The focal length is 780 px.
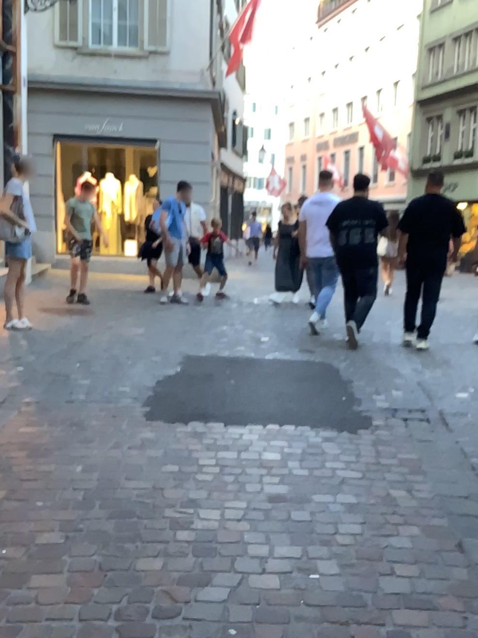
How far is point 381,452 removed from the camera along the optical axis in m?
4.13

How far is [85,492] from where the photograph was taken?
3.42 metres

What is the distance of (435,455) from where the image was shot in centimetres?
410

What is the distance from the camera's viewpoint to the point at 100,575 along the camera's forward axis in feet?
8.60

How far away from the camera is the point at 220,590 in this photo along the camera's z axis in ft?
8.30

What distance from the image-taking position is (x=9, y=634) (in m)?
2.26

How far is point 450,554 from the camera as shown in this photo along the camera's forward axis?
2.89 meters

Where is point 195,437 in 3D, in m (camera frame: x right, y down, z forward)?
(-0.24, 0.65, 4.28)

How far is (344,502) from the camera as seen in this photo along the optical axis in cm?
337

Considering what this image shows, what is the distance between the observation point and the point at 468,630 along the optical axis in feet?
7.66
